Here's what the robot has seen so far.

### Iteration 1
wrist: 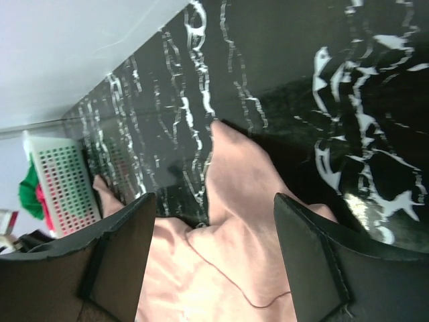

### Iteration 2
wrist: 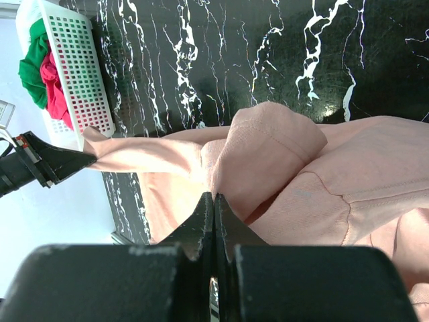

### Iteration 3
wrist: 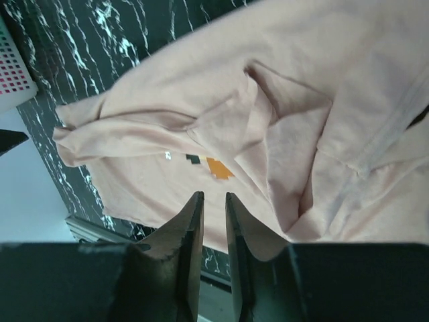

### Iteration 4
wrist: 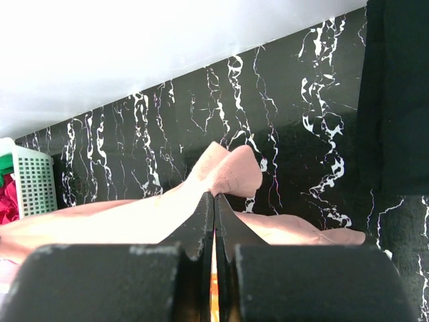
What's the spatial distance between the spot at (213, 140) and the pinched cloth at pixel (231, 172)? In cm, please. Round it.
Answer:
27 cm
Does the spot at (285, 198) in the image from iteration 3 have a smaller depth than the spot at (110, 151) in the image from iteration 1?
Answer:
Yes
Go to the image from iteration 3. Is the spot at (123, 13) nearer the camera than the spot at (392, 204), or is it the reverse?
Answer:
The spot at (392, 204)
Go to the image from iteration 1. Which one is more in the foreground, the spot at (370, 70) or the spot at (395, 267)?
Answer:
The spot at (395, 267)
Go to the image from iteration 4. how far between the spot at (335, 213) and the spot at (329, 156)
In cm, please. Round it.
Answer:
8 cm
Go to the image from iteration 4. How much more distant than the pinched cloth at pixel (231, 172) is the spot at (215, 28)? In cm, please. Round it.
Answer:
15 cm
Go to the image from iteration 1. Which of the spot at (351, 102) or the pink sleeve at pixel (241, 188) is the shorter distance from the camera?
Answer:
The spot at (351, 102)
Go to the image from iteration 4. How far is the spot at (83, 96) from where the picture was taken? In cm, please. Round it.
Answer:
51 cm
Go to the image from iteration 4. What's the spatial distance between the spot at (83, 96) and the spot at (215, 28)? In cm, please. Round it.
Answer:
31 cm
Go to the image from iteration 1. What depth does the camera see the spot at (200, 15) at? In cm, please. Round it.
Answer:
20 cm
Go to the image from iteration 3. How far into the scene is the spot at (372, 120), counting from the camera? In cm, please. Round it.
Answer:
18 cm
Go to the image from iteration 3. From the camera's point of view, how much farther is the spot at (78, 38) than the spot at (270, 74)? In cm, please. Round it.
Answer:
17 cm
